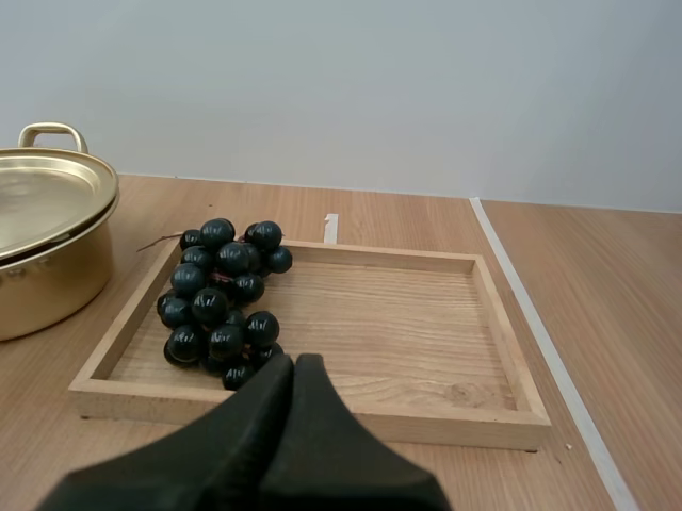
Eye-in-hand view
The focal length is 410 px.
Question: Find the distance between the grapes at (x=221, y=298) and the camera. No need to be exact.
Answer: 24 cm

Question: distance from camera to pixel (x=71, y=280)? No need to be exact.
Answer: 27 cm

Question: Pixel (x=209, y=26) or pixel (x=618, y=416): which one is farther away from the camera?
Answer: pixel (x=209, y=26)

